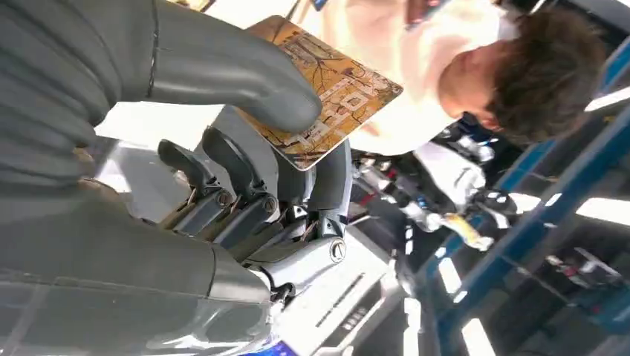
Depth reading at the surface at (153, 130)? Report lengths in millimeters. Leave out the unit.
Answer:
507
What's the distance from my viewpoint to the surface at (205, 112)? Report lengths in millimeters. Leave out the unit.
Answer:
603
How much distance lies between the surface at (153, 130) and the surface at (152, 109), point to point? Report lengths in millimeters. Leave out the unit.
Answer:
50
